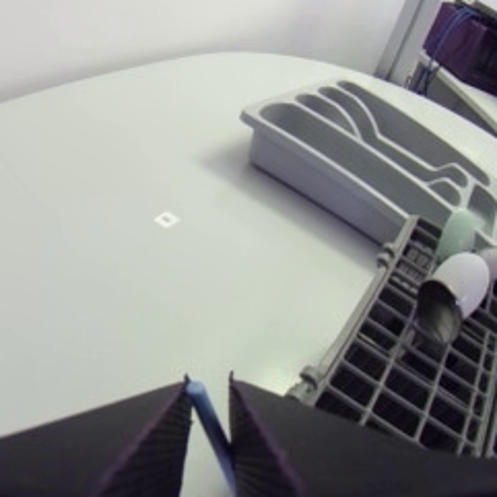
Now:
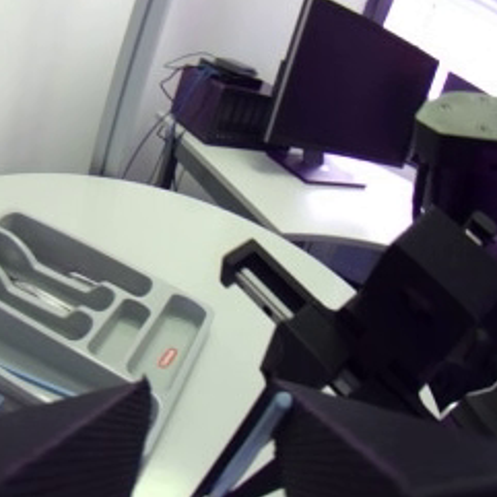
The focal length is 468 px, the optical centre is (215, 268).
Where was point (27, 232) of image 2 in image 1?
[365, 100]
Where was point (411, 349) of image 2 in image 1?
moved
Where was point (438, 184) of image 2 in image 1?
moved
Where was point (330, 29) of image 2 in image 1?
out of view
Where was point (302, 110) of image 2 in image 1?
out of view
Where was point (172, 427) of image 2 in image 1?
out of view
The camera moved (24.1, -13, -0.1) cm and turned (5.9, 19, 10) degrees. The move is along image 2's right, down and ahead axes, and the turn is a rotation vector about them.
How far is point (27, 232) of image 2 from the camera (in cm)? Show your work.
In image 1: (365, 100)
Lens distortion: too large to triangulate
Estimated depth ≈ 67.9 cm
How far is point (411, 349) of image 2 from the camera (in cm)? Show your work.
In image 1: it moved, so can't triangulate
Estimated depth ≈ 17.4 cm
